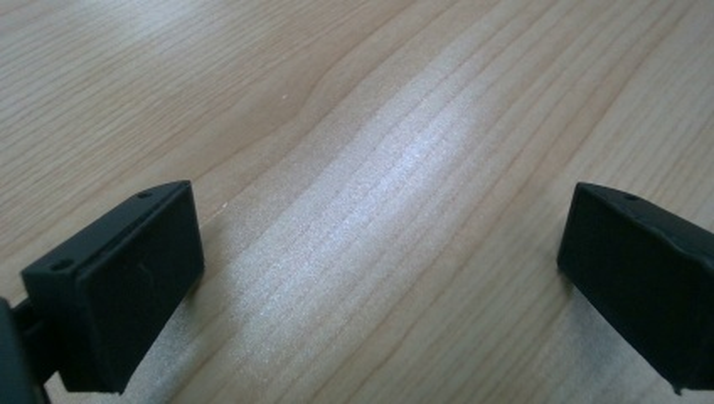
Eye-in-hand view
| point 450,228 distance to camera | 103 millimeters |
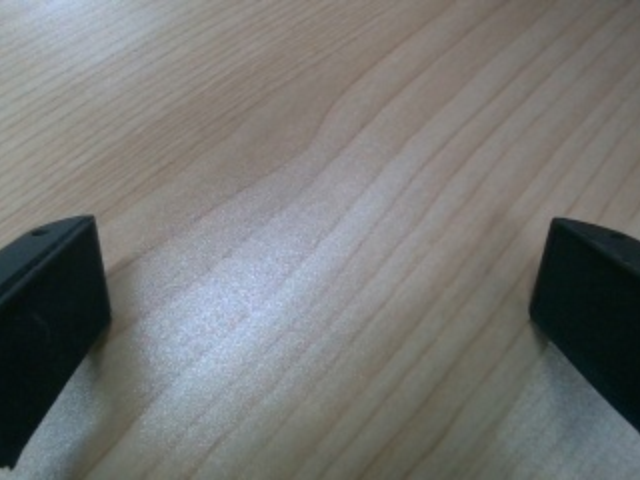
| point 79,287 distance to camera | 73 millimeters |
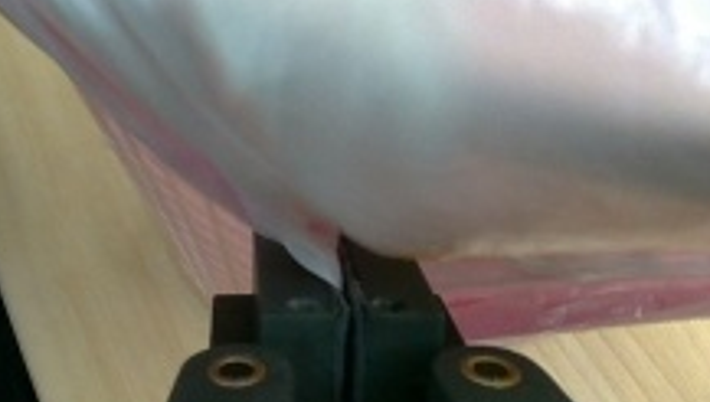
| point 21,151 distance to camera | 317 millimeters |
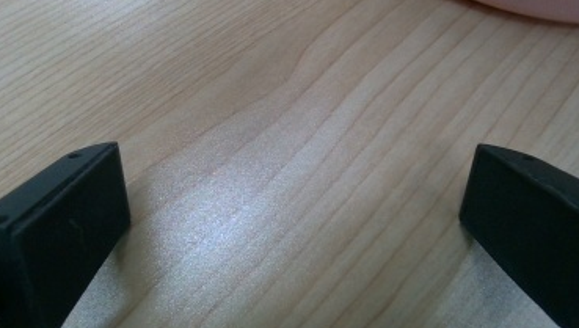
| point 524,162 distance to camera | 77 millimeters |
